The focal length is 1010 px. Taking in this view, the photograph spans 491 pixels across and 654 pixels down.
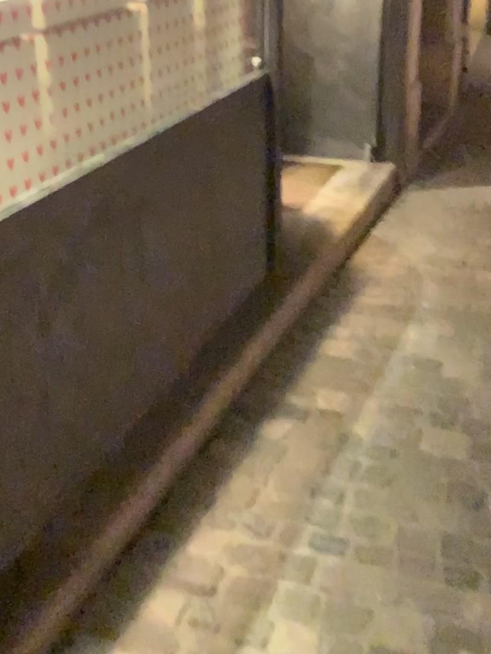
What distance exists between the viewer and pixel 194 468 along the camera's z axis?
8.22 ft

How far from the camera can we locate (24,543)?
2.10m

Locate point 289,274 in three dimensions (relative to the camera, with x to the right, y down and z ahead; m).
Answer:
(0.15, -0.19, 3.54)

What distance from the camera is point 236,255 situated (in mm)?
3157

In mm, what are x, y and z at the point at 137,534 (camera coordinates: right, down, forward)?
(-232, 444, 2233)

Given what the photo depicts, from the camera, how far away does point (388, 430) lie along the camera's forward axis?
8.89 feet

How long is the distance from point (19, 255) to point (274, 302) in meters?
1.52

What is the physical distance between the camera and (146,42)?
278 cm

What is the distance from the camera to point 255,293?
10.9 ft

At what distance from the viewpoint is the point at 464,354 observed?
3149mm

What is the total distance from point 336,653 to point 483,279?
2068 millimetres

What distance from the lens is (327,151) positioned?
15.6 feet

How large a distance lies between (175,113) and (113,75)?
37 centimetres

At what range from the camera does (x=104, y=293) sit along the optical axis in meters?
2.30

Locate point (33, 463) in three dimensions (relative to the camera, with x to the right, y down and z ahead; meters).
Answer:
(-0.43, 0.28, 2.11)
